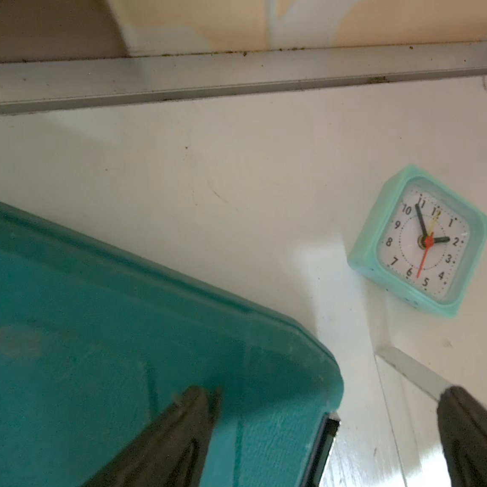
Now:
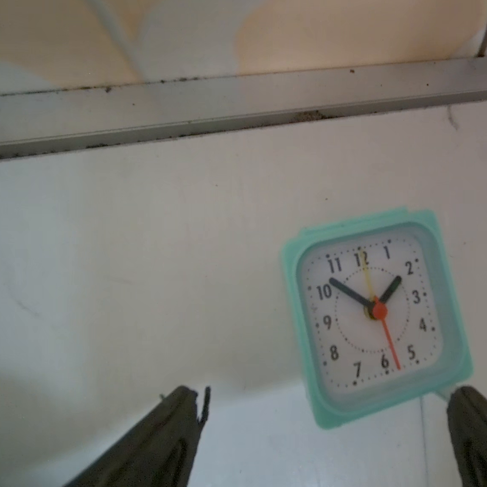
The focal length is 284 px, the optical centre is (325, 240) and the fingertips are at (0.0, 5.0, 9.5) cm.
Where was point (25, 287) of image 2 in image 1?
[217, 183]
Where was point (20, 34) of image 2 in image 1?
[213, 12]
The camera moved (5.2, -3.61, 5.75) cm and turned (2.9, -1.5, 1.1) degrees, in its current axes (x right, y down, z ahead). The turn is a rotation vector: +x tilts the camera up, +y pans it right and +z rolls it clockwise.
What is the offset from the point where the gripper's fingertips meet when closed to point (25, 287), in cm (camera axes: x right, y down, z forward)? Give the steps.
Match in image 1: (217, 183)
Lens distortion: small
With the camera's turn undone = (217, 183) rotated by (-2.9, 1.5, -1.1) degrees = (225, 200)
Disparity in x = 225 - 25 = 200 px
Pixels from centre = 225 - 325 = -100 px
Depth = (focal length * move right - pixels from centre * move ahead) / disparity = (284 * 5.2 - (-100) * 5.75) / 200 = (1476.8 - (-575)) / 200 = 2051.8 / 200 = 10.3 cm
Right of the camera = (x - centre x) * depth / focal length = (25 - 325) * 10.3 / 284 = -10.9 cm
Down from the camera = (y - centre y) * depth / focal length = (287 - 240) * 10.3 / 284 = 1.7 cm
Offset = (right, down, depth) - fingertips = (-10.9, 1.7, 10.3) - (0.0, 5.0, 9.5) = (-10.9, -3.3, 0.8) cm
Would closing now pinch that exact spot? no
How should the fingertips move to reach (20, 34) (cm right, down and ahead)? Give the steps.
Match in image 1: (213, 12)
Lens distortion: small
With the camera's turn undone = (213, 12) rotated by (-2.9, 1.5, -1.1) degrees = (222, 39)
Disparity in x = 222 - 20 = 202 px
Pixels from centre = 222 - 325 = -103 px
Depth = (focal length * move right - pixels from centre * move ahead) / disparity = (284 * 5.2 - (-103) * 5.75) / 202 = (1476.8 - (-592.25)) / 202 = 2069.05 / 202 = 10.2 cm
Right of the camera ~ -11.0 cm
Down from the camera ~ -7.0 cm
Offset = (right, down, depth) - fingertips = (-11.0, -7.0, 10.2) - (0.0, 5.0, 9.5) = (-11.0, -12.0, 0.7) cm
Would closing now pinch that exact spot? no
